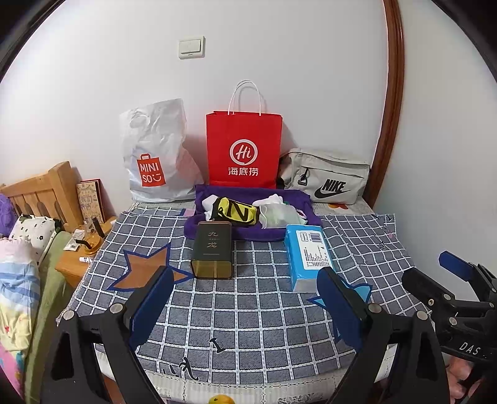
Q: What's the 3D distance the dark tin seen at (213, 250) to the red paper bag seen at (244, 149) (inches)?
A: 13.3 in
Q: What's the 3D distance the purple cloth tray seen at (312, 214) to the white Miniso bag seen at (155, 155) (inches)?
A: 18.8 in
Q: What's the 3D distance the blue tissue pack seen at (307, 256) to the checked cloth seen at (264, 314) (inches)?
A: 5.6 in
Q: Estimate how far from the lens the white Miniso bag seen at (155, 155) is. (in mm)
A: 466 mm
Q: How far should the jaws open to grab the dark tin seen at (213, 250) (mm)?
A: 79 mm
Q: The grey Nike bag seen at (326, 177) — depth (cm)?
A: 59.8 cm
